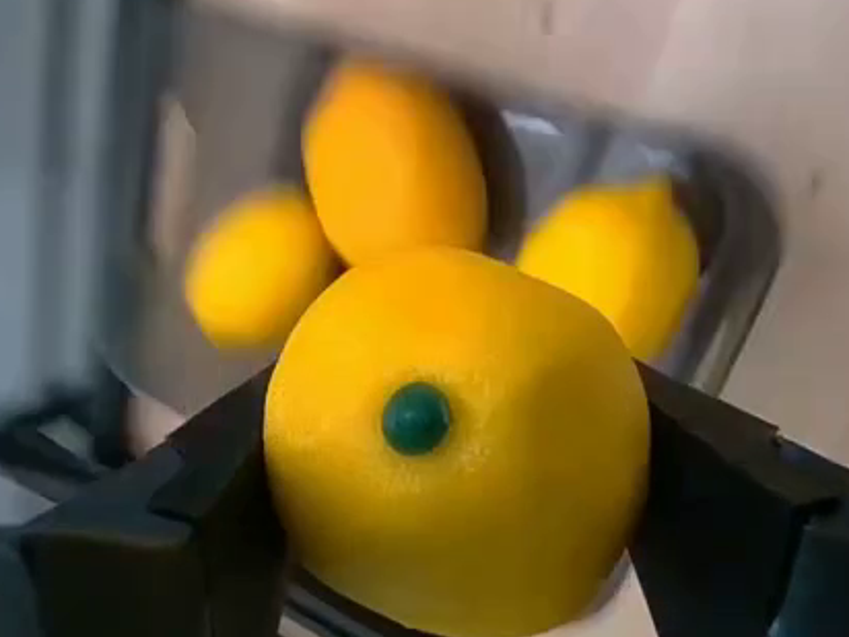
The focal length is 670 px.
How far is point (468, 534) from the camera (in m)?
0.070
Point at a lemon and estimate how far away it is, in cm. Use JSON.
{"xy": [458, 411], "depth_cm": 7.0}
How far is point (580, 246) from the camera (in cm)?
19.2
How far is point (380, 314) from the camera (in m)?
0.077
